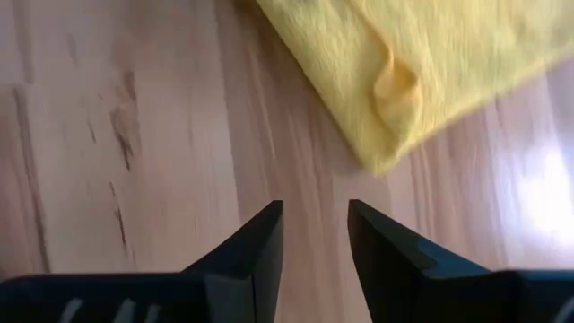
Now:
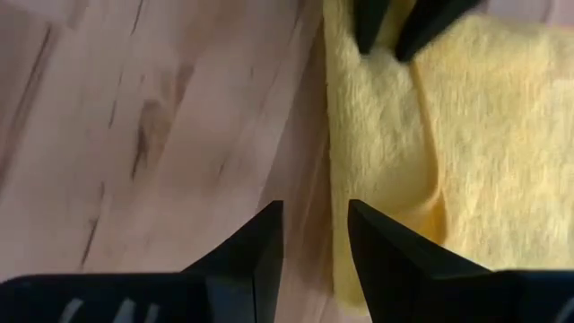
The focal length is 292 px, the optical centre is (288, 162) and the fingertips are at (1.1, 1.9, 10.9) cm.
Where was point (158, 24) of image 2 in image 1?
[91, 50]
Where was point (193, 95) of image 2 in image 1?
[144, 91]
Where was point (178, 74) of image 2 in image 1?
[124, 79]
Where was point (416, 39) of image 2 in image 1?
out of view
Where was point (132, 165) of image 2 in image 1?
[124, 160]
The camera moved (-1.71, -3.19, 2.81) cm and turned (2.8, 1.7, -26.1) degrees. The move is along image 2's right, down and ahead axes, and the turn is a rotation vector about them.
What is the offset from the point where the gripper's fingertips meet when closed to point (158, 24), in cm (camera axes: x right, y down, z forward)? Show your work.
Same point in image 1: (91, 50)
Lens distortion: small
Without the rotation = (91, 50) rotated by (-2.8, -1.7, 26.1) degrees = (150, -12)
Parallax in y = -12 - 24 = -36 px
Pixels from centre = -12 - 162 = -174 px
Depth = (focal length * move down - pixels from centre * move ahead) / parallax = (292 * (-3.19) - (-174) * 2.81) / (-36) = (-931.48 - (-488.94)) / (-36) = -442.54 / (-36) = 12.3 cm
Right of the camera = (x - centre x) * depth / focal length = (158 - 288) * 12.3 / 292 = -5.5 cm
Down from the camera = (y - centre y) * depth / focal length = (24 - 162) * 12.3 / 292 = -5.8 cm
From the fingertips = (right, down, depth) - fingertips = (-5.5, -5.8, 12.3) - (1.1, 1.9, 10.9) = (-6.6, -7.7, 1.4) cm
Is that point where the fingertips would close? no
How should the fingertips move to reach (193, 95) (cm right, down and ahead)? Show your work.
Same point in image 1: (144, 91)
Lens distortion: small
Without the rotation = (144, 91) rotated by (-2.8, -1.7, 26.1) degrees = (179, 47)
Parallax in y = 47 - 95 = -48 px
Pixels from centre = 47 - 162 = -115 px
Depth = (focal length * move down - pixels from centre * move ahead) / parallax = (292 * (-3.19) - (-115) * 2.81) / (-48) = (-931.48 - (-323.15)) / (-48) = -608.33 / (-48) = 12.7 cm
Right of the camera = (x - centre x) * depth / focal length = (193 - 288) * 12.7 / 292 = -4.1 cm
Down from the camera = (y - centre y) * depth / focal length = (95 - 162) * 12.7 / 292 = -2.9 cm
From the fingertips = (right, down, depth) - fingertips = (-4.1, -2.9, 12.7) - (1.1, 1.9, 10.9) = (-5.2, -4.8, 1.8) cm
Is that point where the fingertips would close? no
